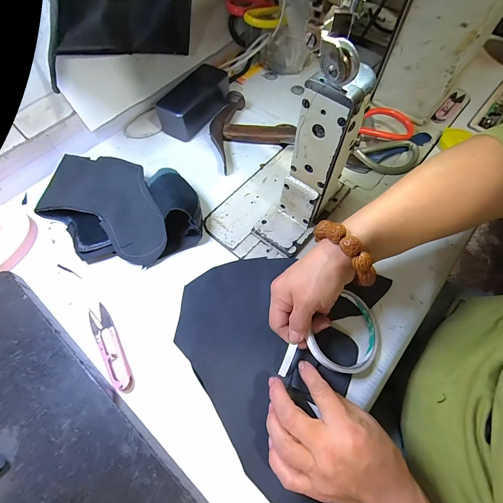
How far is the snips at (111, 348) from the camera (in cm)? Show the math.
Edges: (98, 304), (130, 392)
Real span ≈ 10.2 cm
Apparent span = √((130 − 98)² + (392 − 304)²) = 94 px
Focal length ≈ 270 px
Distance = focal length × real span ÷ apparent span = 270 × 10.2 ÷ 94 = 29.3 cm
